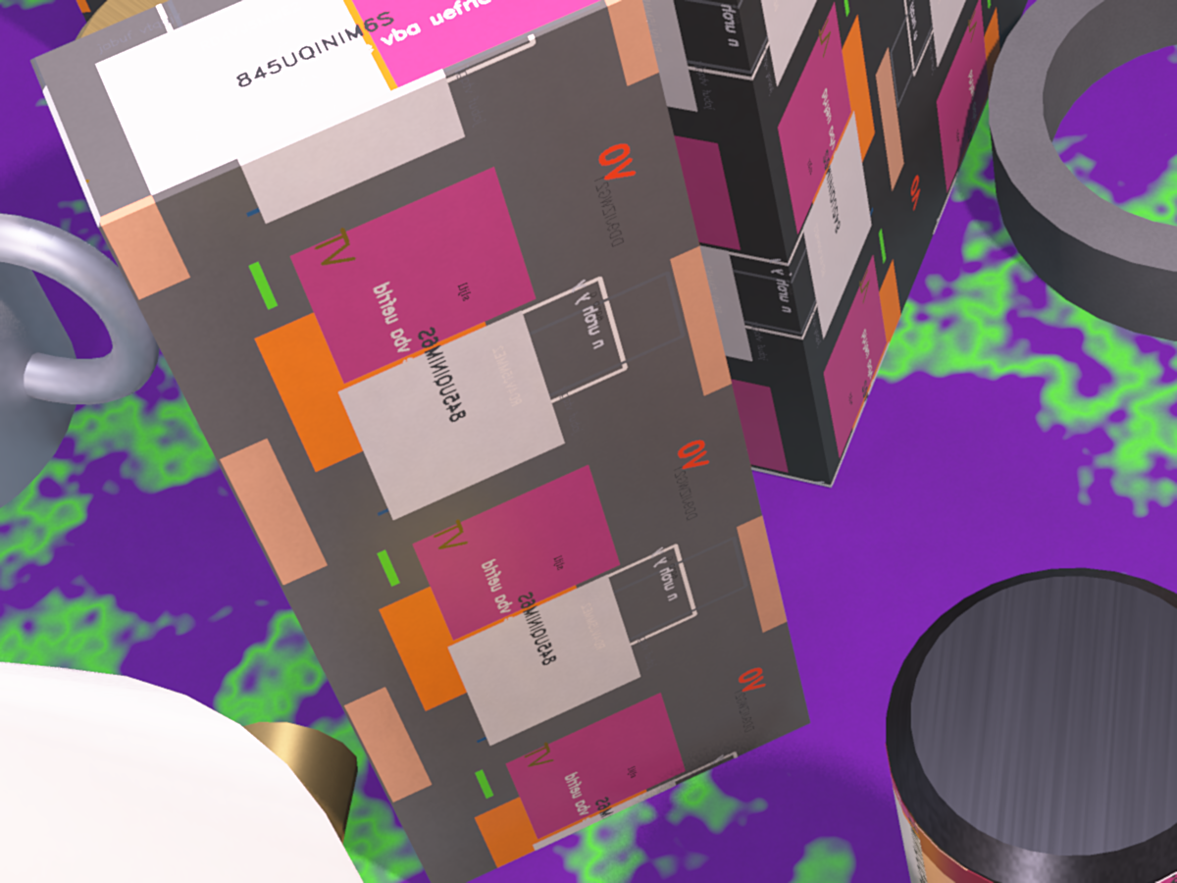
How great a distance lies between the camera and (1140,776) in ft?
1.242

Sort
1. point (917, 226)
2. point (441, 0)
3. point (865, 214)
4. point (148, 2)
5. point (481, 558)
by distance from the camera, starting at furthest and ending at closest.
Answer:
point (917, 226), point (865, 214), point (148, 2), point (481, 558), point (441, 0)

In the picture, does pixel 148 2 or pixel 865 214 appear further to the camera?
pixel 865 214

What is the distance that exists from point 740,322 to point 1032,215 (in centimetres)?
8.3

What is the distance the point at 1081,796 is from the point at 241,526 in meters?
0.266

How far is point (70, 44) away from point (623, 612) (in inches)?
6.05

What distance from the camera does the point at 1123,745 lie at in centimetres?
38.2

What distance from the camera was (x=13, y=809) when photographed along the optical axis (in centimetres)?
24.2

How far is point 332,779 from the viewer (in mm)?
536

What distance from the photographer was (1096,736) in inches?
15.09

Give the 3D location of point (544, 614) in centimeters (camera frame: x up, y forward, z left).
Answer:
(-3.0, 48.2, 0.8)

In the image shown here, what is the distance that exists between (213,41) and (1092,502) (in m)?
0.245

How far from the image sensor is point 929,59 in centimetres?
57.7

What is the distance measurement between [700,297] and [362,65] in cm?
7.9

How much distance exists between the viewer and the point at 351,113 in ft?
1.233

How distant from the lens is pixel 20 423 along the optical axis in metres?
0.606

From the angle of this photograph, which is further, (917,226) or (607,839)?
(917,226)

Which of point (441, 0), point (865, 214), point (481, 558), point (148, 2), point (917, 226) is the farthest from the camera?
point (917, 226)

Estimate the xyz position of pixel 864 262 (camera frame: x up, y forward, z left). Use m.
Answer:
(0.037, 0.564, -0.057)

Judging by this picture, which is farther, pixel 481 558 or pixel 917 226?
pixel 917 226

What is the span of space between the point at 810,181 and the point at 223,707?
0.549 ft

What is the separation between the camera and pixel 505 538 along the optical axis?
46.1cm

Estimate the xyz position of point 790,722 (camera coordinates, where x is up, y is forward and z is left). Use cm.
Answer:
(-5.6, 54.2, -4.0)
